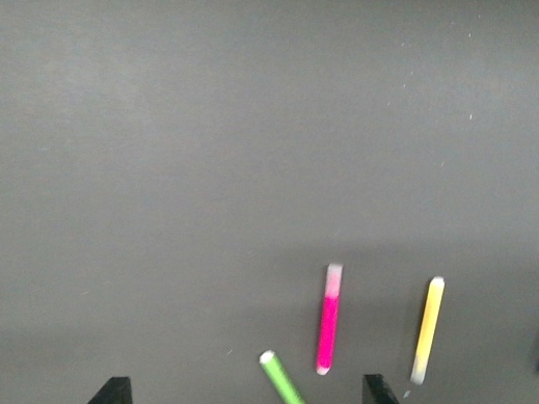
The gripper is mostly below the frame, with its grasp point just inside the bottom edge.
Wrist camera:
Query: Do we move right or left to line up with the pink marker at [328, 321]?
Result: Right!
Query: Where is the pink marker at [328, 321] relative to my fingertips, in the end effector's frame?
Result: 7.4 cm right / 4.8 cm down / 30.6 cm forward.
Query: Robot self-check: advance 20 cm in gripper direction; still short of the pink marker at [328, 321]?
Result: Yes.
